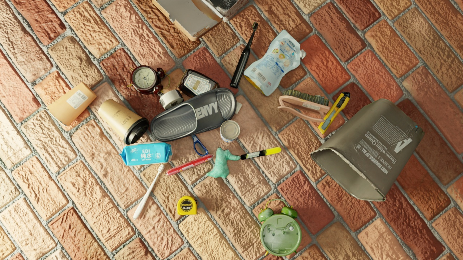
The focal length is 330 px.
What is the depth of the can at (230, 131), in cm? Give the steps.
Edge pixels: (229, 120), (229, 142)
Physical size parallel to the image plane ≈ 6.3 cm
Apparent size = 142 - 120 = 22 px
Depth = focal length * physical size / apparent size = 330 * 6.3 / 22 = 94.5 cm
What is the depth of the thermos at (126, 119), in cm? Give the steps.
Edge pixels: (105, 101), (141, 136)
Physical size parallel to the image plane ≈ 14.6 cm
Apparent size = sqrt((141 - 105)^2 + (136 - 101)^2) = 50 px
Depth = focal length * physical size / apparent size = 330 * 14.6 / 50 = 96.4 cm
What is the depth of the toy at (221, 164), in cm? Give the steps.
Edge pixels: (227, 149), (215, 177)
Physical size parallel to the image plane ≈ 9.0 cm
Apparent size = sqrt((227 - 215)^2 + (177 - 149)^2) = 30 px
Depth = focal length * physical size / apparent size = 330 * 9.0 / 30 = 99.0 cm
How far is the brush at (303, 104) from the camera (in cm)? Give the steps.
Edge pixels: (279, 98), (329, 109)
Physical size parallel to the image plane ≈ 15.2 cm
Apparent size = sqrt((329 - 279)^2 + (109 - 98)^2) = 51 px
Depth = focal length * physical size / apparent size = 330 * 15.2 / 51 = 98.4 cm
